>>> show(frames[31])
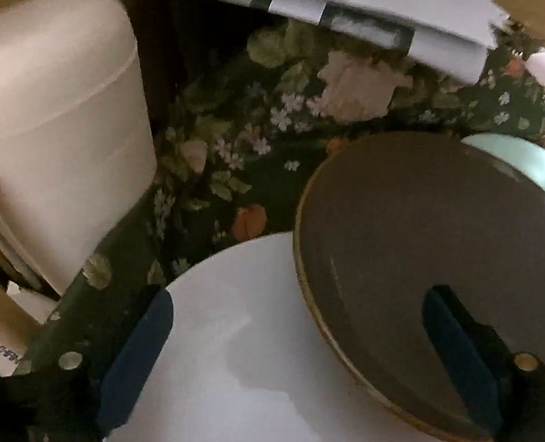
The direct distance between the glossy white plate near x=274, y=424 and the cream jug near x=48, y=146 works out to 14 cm.
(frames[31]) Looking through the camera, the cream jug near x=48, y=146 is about 9 cm away.
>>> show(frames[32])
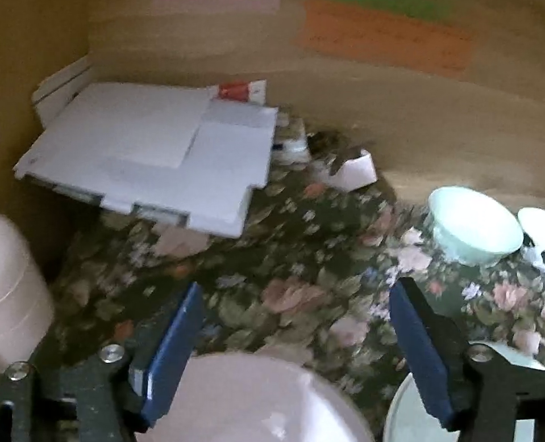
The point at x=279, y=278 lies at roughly 36 cm from the camera.
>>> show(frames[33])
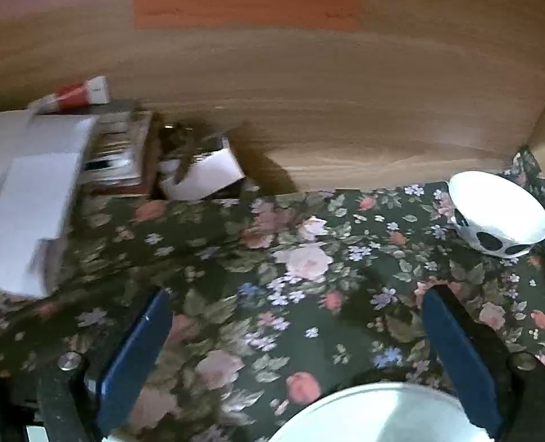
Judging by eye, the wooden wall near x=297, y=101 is 34 cm from the camera.
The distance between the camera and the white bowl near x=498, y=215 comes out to 40 cm.
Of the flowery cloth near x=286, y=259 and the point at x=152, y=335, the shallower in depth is the point at x=152, y=335.
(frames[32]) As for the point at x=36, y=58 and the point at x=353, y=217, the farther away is the point at x=353, y=217.
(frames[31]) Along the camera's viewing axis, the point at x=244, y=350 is 15 cm out.
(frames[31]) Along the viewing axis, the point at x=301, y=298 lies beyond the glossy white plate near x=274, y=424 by 3 cm.
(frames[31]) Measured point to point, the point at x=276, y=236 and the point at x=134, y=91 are 10 cm apart.
